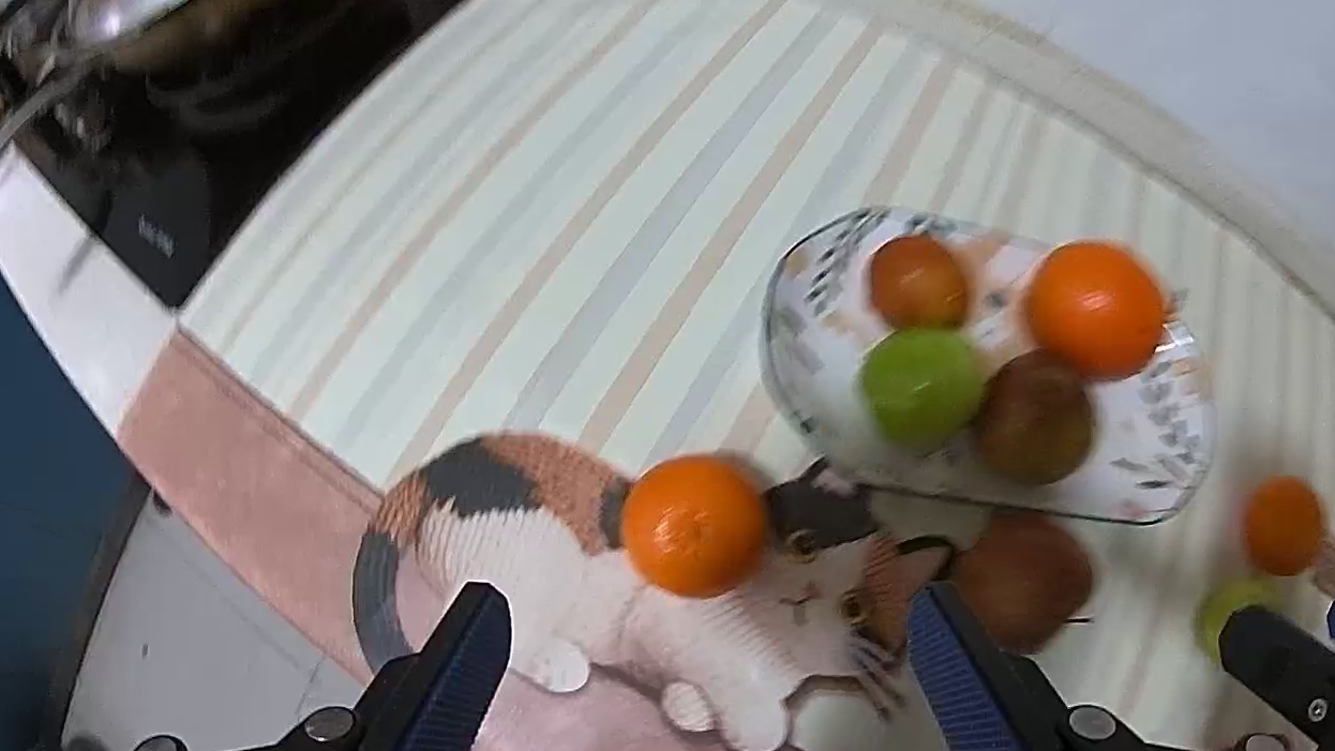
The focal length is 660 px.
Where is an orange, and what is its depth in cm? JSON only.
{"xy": [691, 515], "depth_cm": 26.8}
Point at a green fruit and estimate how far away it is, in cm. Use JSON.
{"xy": [924, 379], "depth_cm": 28.1}
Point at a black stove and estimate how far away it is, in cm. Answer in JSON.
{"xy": [167, 158], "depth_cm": 38.8}
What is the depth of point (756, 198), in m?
0.381
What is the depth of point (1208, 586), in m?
0.308
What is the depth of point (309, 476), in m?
0.315
